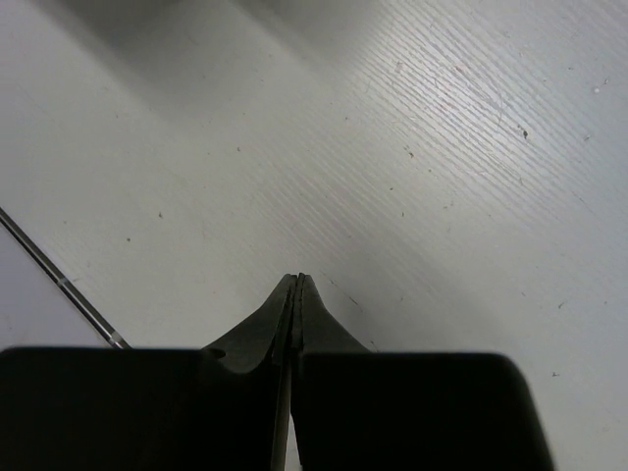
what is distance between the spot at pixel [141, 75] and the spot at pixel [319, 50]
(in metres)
0.128
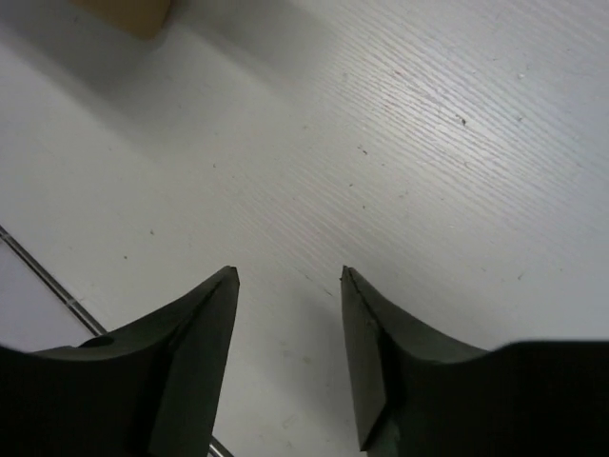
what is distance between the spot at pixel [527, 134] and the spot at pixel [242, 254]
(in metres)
0.199
